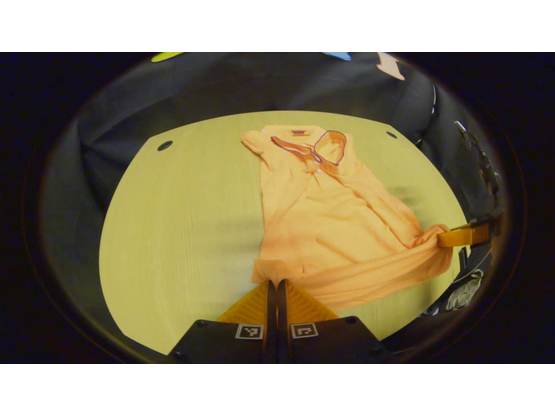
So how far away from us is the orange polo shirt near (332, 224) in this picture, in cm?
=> Maybe 22.4 cm.
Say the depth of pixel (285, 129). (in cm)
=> Pixel (285, 129) sits about 39.7 cm away.
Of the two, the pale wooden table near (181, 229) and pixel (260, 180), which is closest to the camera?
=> The pale wooden table near (181, 229), it seems.
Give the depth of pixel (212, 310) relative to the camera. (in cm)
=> Approximately 14.7 cm.
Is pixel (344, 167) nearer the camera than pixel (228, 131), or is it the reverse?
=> Looks like pixel (344, 167).
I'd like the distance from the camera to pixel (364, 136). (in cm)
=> Somewhere near 43.7 cm.
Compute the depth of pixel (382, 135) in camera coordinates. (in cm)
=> It's roughly 47.4 cm from the lens.
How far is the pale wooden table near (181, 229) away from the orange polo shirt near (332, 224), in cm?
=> Close to 23.6 cm.
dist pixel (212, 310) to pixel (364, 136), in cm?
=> About 66.4 cm.
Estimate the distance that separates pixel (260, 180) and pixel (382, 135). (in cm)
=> ~59.6 cm
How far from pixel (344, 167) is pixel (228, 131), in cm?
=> 34.9 cm or so.
